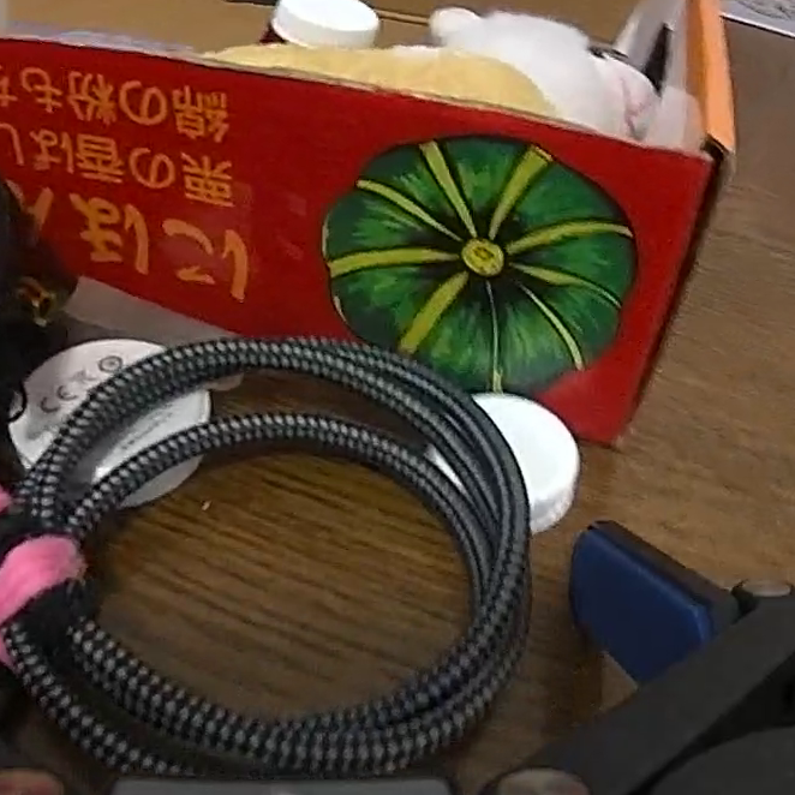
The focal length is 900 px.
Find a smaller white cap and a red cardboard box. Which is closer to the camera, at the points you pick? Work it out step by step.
Smaller white cap: at (312, 15), depth: about 24.2 cm
Red cardboard box: at (525, 252), depth: about 15.7 cm
Compare the depths: 15.7 < 24.2
Closer: red cardboard box
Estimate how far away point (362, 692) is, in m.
0.139
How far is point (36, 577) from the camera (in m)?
0.117
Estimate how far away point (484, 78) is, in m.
0.182
